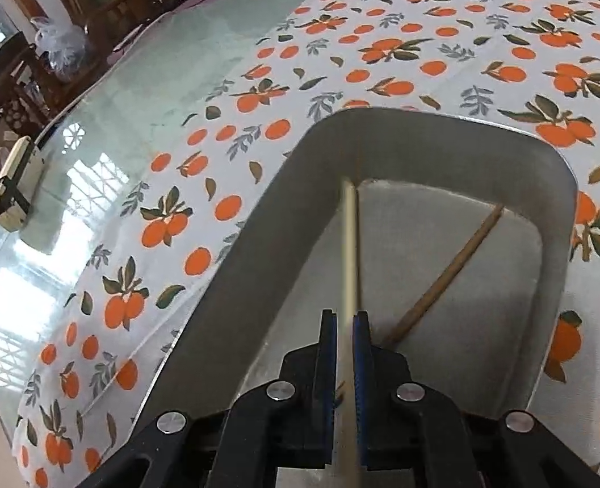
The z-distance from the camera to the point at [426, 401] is 7.1 centimeters.
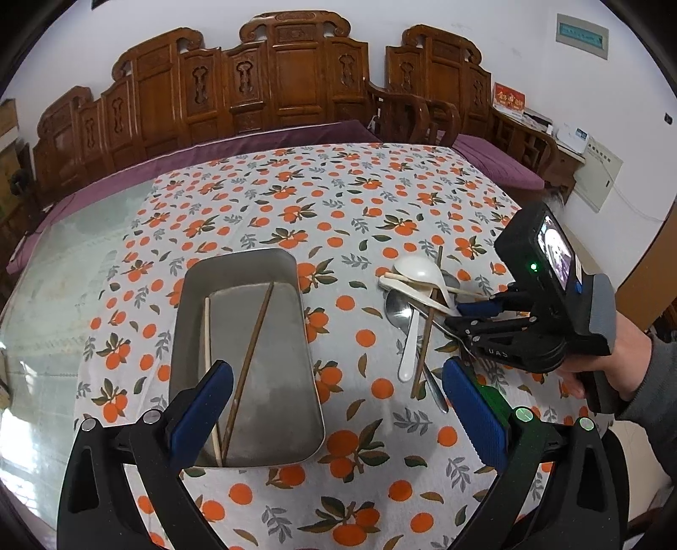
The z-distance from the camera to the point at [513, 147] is 104.9 centimeters.
